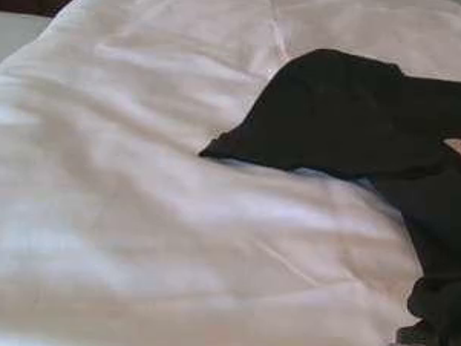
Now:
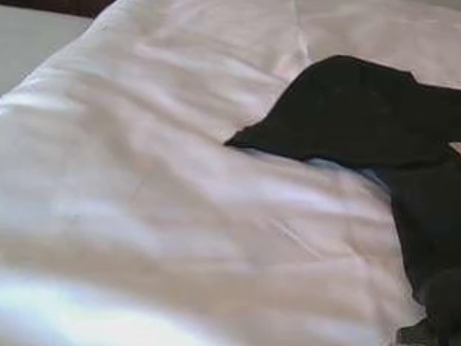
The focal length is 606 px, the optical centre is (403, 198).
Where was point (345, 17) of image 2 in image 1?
[322, 8]
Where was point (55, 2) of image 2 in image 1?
[15, 1]
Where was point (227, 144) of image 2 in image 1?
[202, 155]
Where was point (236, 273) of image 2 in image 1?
[219, 310]
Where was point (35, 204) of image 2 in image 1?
out of view
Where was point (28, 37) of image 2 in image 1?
out of view
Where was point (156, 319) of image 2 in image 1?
out of view
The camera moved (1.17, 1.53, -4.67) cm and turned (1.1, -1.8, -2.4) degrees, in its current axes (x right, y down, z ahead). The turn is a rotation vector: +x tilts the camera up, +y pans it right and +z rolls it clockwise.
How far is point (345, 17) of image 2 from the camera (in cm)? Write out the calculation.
Match in image 1: (322, 8)
Lens distortion: small
Without the rotation = (322, 8) rotated by (-1.1, 1.8, 2.4) degrees = (349, 19)
Shift in x = 349 − 345 = 4 px, too small to triangulate
Estimated depth ≈ 115.2 cm
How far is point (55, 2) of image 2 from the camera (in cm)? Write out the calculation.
Match in image 1: (15, 1)
Lens distortion: small
Without the rotation = (15, 1) rotated by (-1.1, 1.8, 2.4) degrees = (52, 2)
Shift in x = 52 − 55 = -3 px, too small to triangulate
Estimated depth ≈ 291.6 cm
